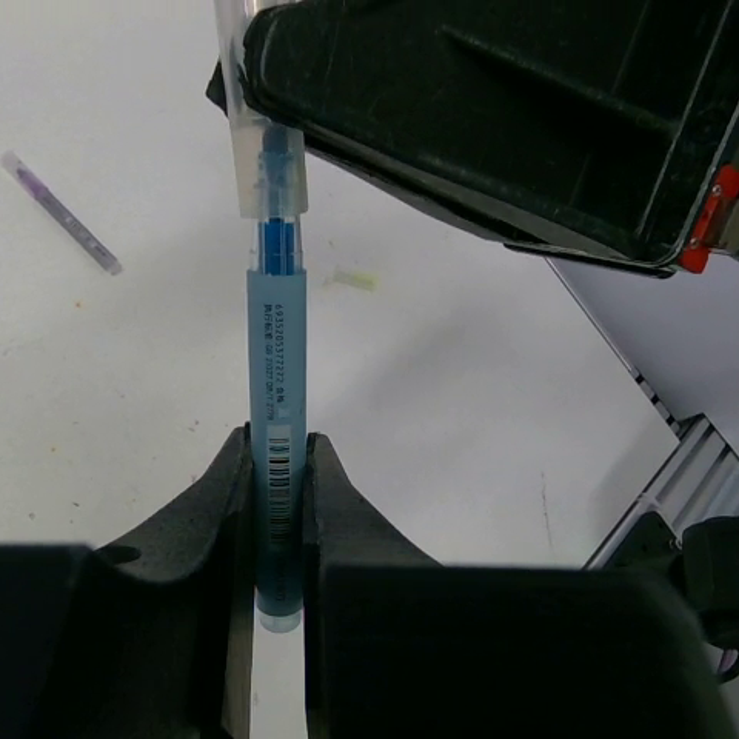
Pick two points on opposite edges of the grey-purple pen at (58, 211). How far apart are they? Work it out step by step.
Physical size ≈ 12.8 cm
Edge pixels: (3, 154), (117, 273)
Apparent size = √((117 - 3)² + (273 - 154)²) = 165 px
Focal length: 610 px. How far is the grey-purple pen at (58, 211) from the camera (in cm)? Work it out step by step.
Depth = focal length · physical size / apparent size = 610 · 12.8 / 165 = 47.3 cm
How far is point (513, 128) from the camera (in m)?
0.110
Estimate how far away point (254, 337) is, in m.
0.109
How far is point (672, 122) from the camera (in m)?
0.111
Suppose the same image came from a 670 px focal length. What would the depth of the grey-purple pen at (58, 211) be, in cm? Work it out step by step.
Depth = focal length · physical size / apparent size = 670 · 12.8 / 165 = 52.0 cm
